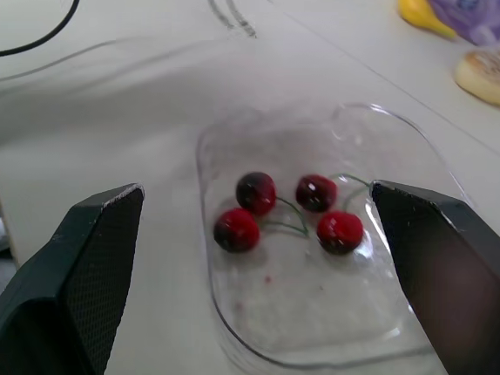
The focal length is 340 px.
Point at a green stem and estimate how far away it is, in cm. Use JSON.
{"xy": [341, 174], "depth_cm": 28.3}
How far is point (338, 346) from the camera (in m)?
0.205
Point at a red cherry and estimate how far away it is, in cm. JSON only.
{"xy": [341, 228], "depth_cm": 22.9}
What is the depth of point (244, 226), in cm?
23.0
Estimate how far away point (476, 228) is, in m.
0.066
